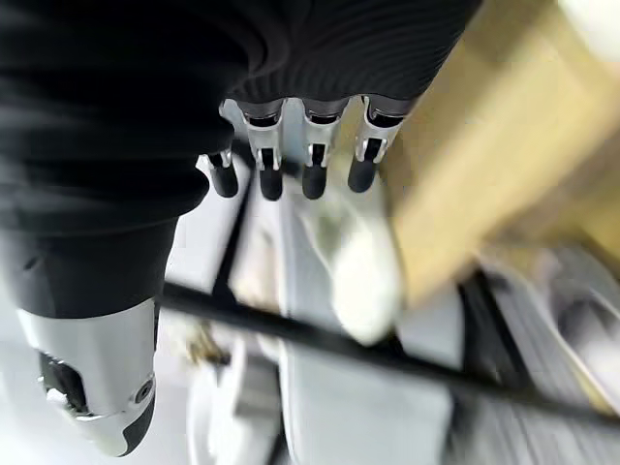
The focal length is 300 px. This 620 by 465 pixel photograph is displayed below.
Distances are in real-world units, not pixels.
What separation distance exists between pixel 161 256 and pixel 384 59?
7.0 centimetres

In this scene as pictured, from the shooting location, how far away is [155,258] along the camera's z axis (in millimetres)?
72

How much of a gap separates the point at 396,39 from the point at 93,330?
0.09 m

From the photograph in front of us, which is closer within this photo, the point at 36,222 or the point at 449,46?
the point at 36,222

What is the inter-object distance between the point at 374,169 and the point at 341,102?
0.06 m

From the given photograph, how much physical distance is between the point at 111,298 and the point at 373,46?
3.15 inches

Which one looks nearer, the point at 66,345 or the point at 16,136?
the point at 16,136

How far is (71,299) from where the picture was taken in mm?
65

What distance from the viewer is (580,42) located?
25.6 centimetres

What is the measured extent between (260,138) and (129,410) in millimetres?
117

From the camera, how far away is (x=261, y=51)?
5.8cm

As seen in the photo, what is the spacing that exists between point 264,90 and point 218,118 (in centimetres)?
2.5

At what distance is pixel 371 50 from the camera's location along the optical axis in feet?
0.22

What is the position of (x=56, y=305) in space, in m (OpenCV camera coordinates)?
(-0.050, 0.012, 0.065)

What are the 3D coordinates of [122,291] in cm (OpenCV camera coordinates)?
(-3.9, 1.0, 7.0)

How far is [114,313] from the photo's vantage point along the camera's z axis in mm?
71

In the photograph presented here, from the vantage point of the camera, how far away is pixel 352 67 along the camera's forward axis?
0.239 feet

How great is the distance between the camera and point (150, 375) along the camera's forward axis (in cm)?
9.0

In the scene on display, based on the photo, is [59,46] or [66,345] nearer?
[59,46]

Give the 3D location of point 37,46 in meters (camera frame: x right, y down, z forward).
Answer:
(-0.035, -0.027, 0.041)

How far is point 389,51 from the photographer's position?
6.9cm
